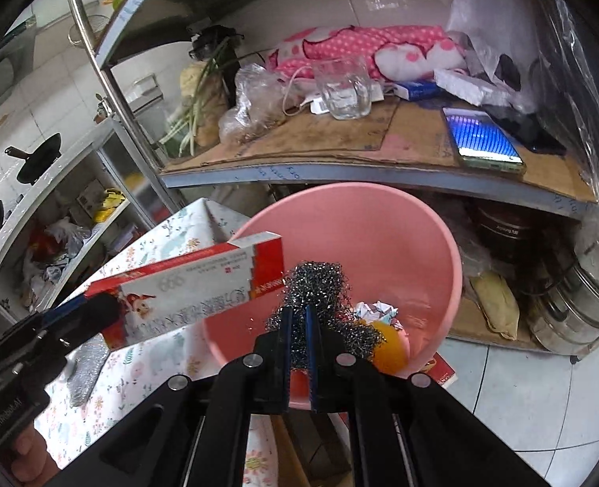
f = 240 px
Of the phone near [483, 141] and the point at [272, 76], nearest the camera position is the phone near [483, 141].
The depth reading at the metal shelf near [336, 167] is 289 millimeters.
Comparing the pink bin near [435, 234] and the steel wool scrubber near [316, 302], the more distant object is the pink bin.
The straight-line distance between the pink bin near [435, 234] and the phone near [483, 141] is 121 millimeters.
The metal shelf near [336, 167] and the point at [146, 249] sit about 318 millimeters from each other.
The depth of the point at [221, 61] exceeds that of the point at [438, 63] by 119 millimeters.
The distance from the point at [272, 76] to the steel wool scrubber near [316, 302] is 350 millimeters.
